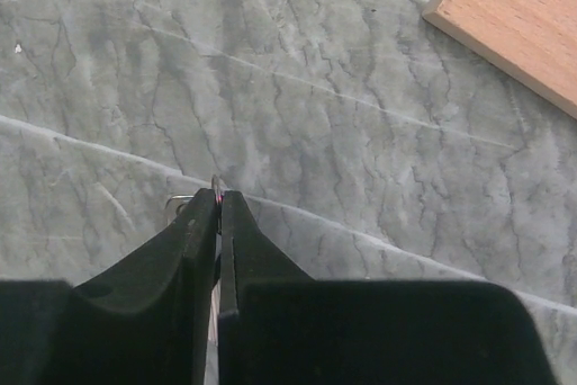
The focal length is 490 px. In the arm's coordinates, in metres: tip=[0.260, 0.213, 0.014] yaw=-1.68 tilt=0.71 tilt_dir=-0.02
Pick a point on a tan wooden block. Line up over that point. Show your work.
Tan wooden block: pixel (510, 9)
Where the gripper would land: (220, 193)
Gap right in the image ≈ 0.079 m
Gap up in the image ≈ 0.055 m
Image right, in the arm's axes = (cos(yaw), sin(yaw)) = (cos(-1.68), sin(-1.68)) = (-0.109, -0.994)
Image up, in the arm's axes = (-sin(yaw), cos(yaw)) = (0.994, -0.109)
Move = gap right × image right + gap up × image up = 0.079 × (-0.109, -0.994) + 0.055 × (0.994, -0.109) = (0.046, -0.085) m
Target = tip + move = (0.260, 0.213) + (0.046, -0.085) = (0.306, 0.128) m
Length of the move = √(0.046² + (-0.085)²) = 0.097 m
Lined up before the move (within 0.02 m)? 0.097 ≥ 0.02, so no
